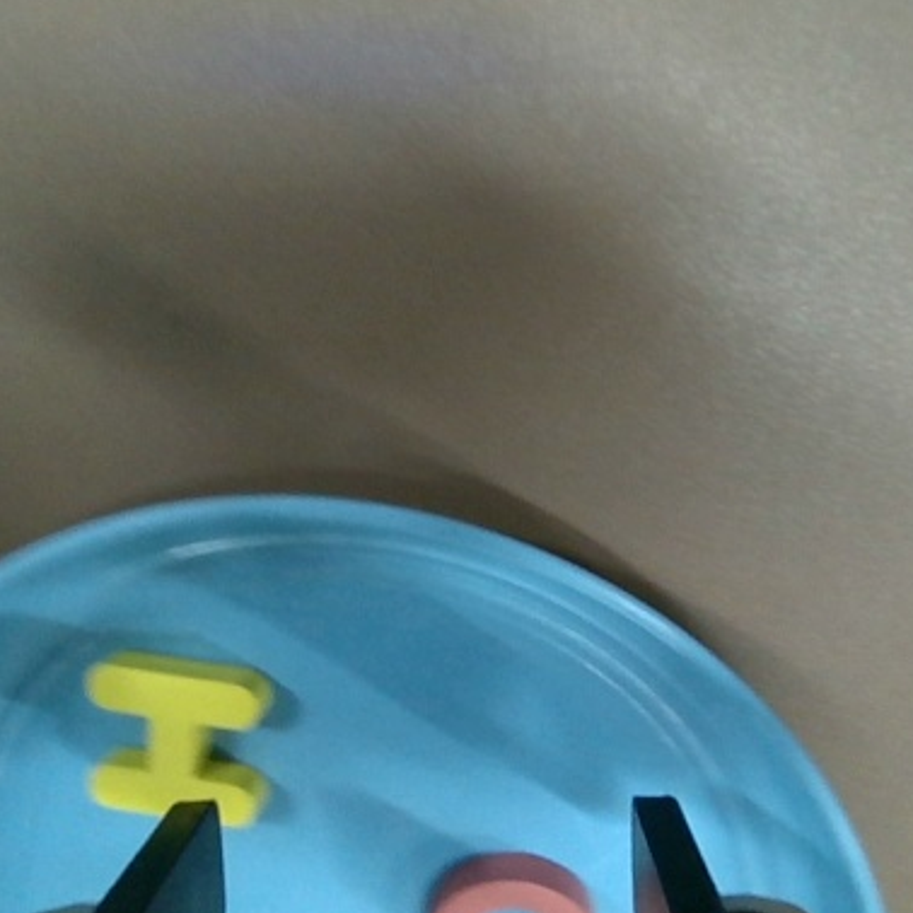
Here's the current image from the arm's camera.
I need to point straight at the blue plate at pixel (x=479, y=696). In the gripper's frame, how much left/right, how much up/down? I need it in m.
right: 0.01; up: 0.02
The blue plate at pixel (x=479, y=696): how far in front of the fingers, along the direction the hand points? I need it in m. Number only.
0.01
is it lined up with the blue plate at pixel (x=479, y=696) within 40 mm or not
yes
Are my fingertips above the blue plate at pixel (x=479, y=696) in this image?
no
